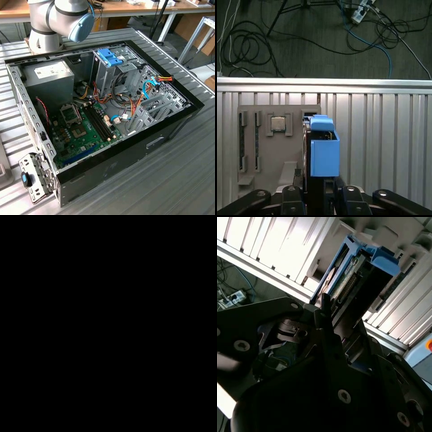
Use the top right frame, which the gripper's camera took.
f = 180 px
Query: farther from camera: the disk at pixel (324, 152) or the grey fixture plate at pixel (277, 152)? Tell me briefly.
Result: The grey fixture plate is more distant.
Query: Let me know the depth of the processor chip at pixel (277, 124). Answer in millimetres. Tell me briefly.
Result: Approximately 427 millimeters.
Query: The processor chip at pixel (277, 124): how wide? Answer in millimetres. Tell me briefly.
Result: Just about 33 millimeters.
